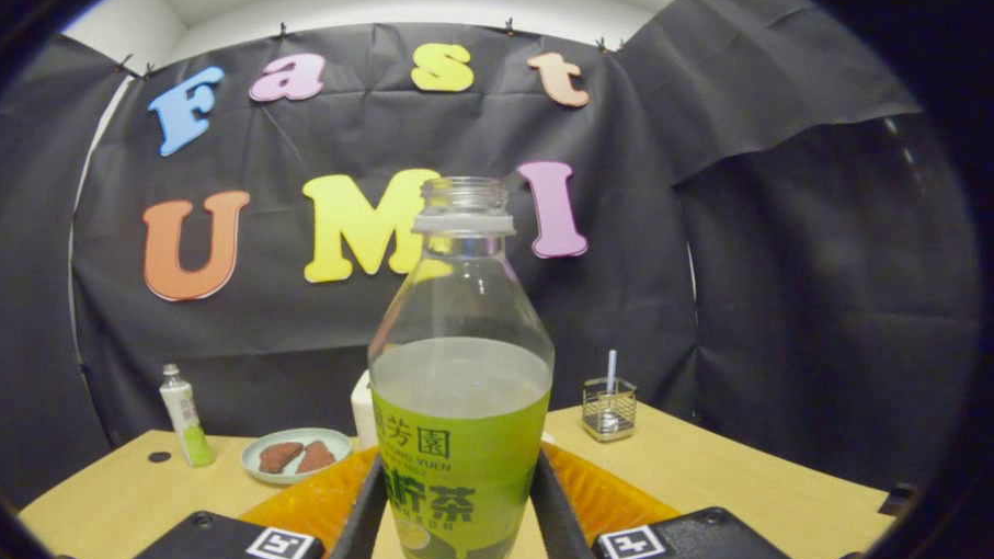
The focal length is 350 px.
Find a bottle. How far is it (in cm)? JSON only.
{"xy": [459, 348], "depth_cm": 9.8}
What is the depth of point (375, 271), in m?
0.757
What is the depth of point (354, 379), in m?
0.726
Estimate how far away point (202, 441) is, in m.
0.447
